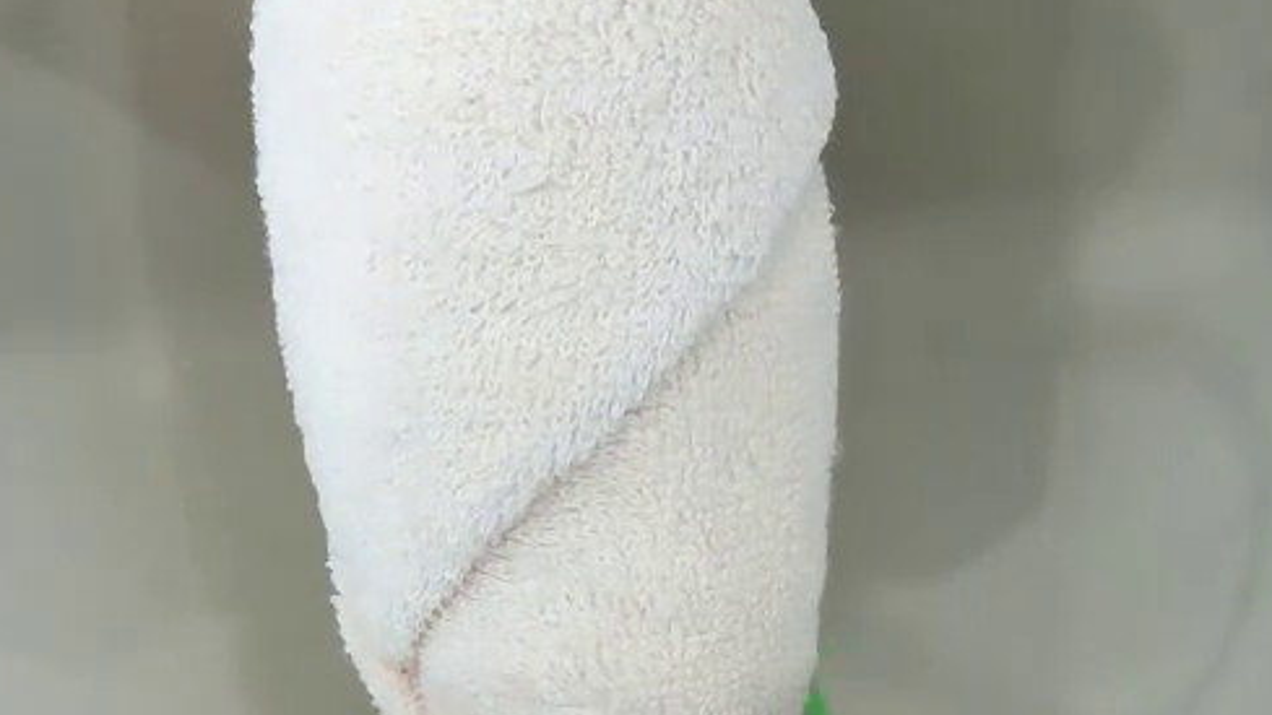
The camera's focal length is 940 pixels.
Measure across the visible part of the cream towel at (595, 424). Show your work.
Real span ≈ 6.0 cm
Edges: (303, 437), (836, 414)
Apparent span = √((836 − 303)² + (437 − 414)²) = 533 px
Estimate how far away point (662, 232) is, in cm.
9.1
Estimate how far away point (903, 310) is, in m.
0.149
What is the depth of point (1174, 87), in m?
0.139
